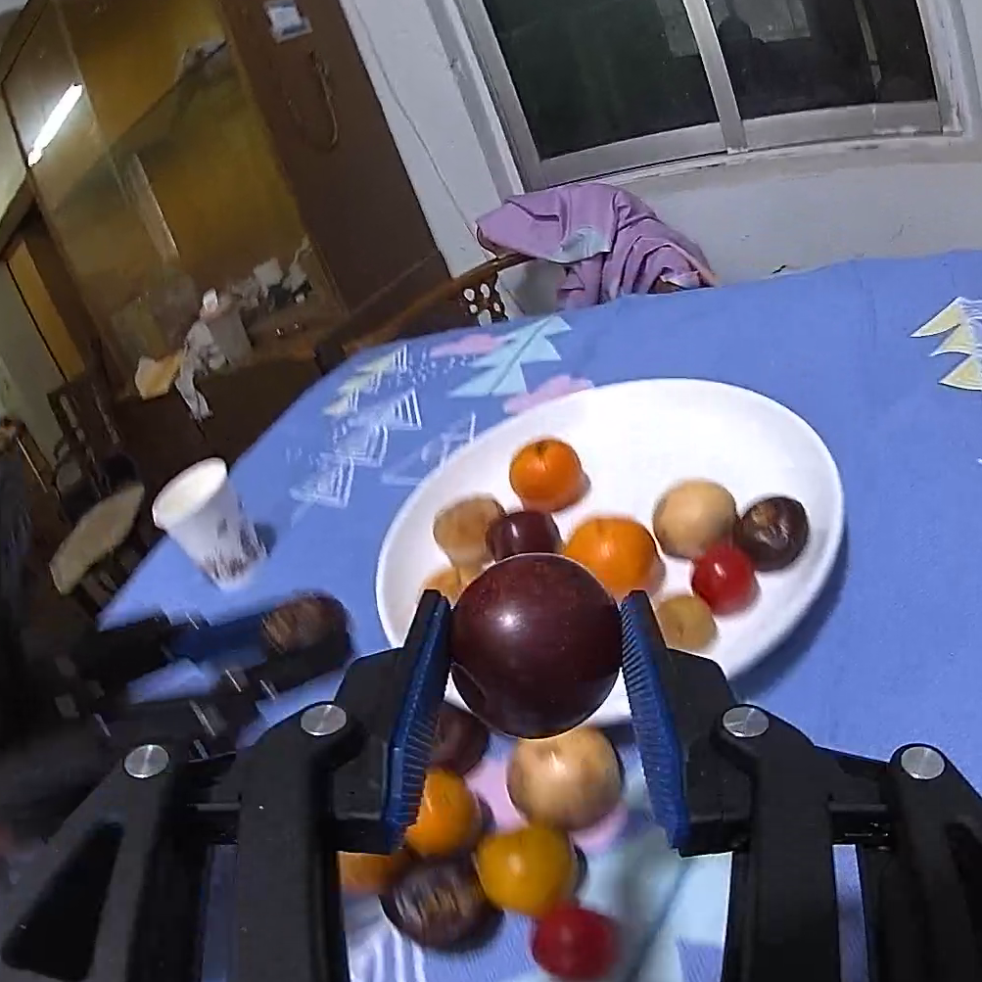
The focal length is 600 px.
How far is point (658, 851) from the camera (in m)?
0.195
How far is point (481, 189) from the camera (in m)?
1.428
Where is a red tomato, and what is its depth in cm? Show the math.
Location: (721, 576)
Opposite edges: (704, 600), (747, 557)
Span in pixels = sqrt((747 - 704)**2 + (600 - 557)**2) = 61 px
Physical span ~ 2.8 cm
Distance from the camera = focal length * physical span / span in pixels = 600 * 2.8 / 61 = 27.5 cm
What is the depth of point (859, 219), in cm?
112.7
